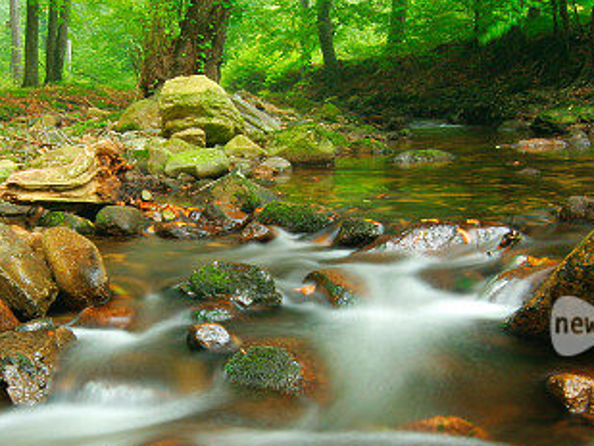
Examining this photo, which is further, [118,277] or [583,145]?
[583,145]

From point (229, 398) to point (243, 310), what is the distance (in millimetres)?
1394

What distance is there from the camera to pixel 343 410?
3954mm

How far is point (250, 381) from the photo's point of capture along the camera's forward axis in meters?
4.13

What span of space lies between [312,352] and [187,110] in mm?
7939

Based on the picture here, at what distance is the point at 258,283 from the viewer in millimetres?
5567

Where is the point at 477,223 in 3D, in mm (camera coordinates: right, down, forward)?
(1639, 58, 6868)

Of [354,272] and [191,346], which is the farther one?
[354,272]

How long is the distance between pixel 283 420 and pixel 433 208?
4.85m

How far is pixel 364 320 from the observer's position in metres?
5.32

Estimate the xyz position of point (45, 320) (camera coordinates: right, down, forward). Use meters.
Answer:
(-1.80, 0.69, 4.75)

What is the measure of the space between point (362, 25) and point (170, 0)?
1293 centimetres

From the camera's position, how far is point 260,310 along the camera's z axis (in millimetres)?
5390

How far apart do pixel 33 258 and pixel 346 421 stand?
8.82 feet

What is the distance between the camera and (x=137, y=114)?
1242cm

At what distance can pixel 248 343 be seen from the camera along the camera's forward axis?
15.5ft

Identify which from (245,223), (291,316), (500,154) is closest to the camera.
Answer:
(291,316)

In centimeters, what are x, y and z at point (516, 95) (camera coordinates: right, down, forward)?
(546, -311, 1954)

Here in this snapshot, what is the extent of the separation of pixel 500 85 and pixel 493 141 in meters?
6.08

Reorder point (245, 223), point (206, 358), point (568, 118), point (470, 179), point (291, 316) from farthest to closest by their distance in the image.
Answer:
1. point (568, 118)
2. point (470, 179)
3. point (245, 223)
4. point (291, 316)
5. point (206, 358)

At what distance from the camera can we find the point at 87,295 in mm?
5154

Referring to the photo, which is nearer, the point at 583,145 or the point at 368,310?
the point at 368,310

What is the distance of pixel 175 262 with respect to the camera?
6413 mm
